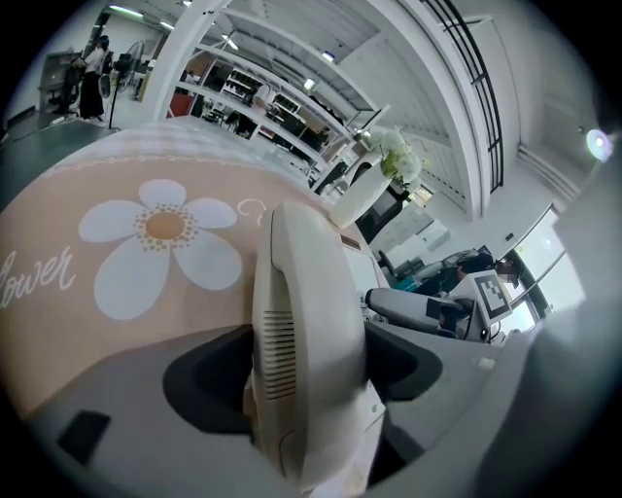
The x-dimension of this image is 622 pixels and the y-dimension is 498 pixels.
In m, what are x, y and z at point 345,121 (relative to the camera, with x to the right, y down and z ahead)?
(1.445, -4.992, 4.503)

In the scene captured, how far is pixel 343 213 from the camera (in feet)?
1.189

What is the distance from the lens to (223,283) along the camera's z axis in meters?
0.125

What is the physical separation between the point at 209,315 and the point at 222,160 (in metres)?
0.305

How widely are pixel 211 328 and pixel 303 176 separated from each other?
219.3cm

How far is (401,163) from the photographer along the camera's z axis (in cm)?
22.9

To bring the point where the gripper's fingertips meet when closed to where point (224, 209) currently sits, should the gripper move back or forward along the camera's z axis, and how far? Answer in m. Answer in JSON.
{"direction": "forward", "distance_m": 0.071}

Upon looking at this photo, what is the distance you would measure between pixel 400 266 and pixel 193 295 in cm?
368.2

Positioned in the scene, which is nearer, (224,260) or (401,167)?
(224,260)

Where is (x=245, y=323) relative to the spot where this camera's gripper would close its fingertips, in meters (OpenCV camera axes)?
(-0.063, 0.012, 0.006)

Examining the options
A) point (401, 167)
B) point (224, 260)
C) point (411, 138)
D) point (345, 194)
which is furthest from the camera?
point (411, 138)

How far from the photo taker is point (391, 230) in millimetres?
3552

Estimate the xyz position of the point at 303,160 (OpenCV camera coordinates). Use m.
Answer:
(-0.073, -1.510, 2.231)

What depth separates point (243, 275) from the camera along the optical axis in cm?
14.4

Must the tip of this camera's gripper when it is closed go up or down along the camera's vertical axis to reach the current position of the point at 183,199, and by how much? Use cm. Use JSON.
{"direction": "up", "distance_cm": 11.6}

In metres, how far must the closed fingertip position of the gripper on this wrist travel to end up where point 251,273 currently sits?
0.085

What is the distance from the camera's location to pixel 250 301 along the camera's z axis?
13.2cm

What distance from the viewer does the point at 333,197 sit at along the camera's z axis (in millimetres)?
4840

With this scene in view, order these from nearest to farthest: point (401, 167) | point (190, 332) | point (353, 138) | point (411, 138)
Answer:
point (190, 332) < point (401, 167) < point (353, 138) < point (411, 138)

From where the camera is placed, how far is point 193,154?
20.8 cm

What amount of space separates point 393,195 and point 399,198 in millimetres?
65

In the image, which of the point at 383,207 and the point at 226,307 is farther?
the point at 383,207

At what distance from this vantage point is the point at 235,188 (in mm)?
225

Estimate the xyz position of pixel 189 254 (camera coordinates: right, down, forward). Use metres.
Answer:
(-0.114, 0.004, 0.118)

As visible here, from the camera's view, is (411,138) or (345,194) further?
(411,138)

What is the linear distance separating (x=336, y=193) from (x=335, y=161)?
3.590 meters

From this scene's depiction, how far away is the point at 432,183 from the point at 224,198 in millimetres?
4889
